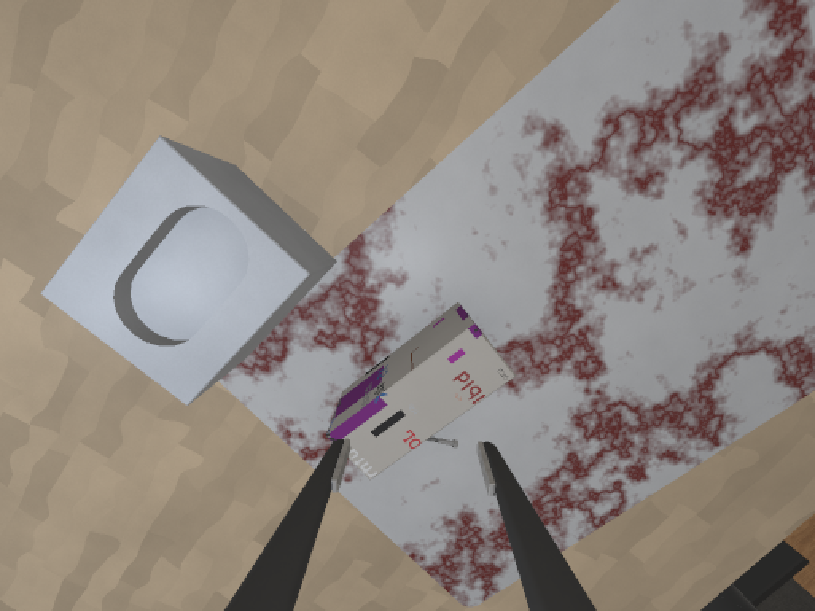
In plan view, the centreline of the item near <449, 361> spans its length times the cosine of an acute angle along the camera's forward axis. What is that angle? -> 54°
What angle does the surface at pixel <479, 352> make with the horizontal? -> 0°
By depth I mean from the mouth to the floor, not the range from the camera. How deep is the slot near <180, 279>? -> 0.8 cm
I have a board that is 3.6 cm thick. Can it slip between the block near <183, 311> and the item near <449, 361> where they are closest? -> Yes
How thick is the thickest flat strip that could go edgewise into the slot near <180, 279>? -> 3.5 cm
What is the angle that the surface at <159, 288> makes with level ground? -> 0°
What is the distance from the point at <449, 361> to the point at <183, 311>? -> 11.7 cm
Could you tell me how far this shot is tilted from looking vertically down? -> 13°
